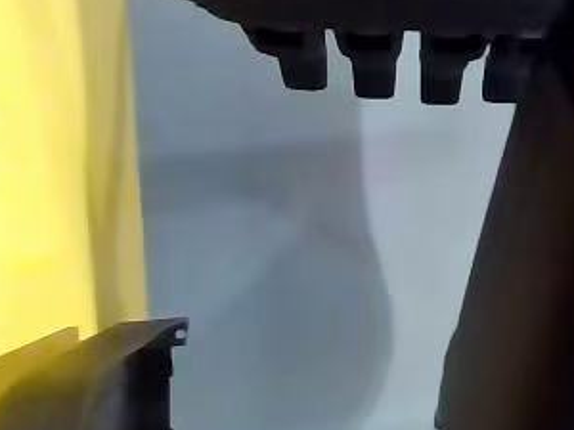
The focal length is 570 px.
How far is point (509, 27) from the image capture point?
0.06m

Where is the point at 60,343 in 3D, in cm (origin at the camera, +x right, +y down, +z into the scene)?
(-10.6, 6.1, 31.6)

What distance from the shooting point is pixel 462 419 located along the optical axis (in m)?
0.07

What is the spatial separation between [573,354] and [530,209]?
0.01 m

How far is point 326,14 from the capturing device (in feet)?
0.22

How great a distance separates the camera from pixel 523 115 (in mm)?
57

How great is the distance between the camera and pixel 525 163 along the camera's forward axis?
56mm

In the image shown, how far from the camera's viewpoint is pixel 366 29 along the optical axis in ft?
0.24

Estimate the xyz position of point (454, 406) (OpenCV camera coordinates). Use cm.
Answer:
(2.0, 2.3, 6.9)

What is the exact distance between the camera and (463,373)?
0.219 feet

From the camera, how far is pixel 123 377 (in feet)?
0.74

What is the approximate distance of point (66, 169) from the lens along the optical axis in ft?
1.17

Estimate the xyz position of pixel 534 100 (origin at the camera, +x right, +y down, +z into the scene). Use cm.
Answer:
(2.5, -1.2, 5.4)
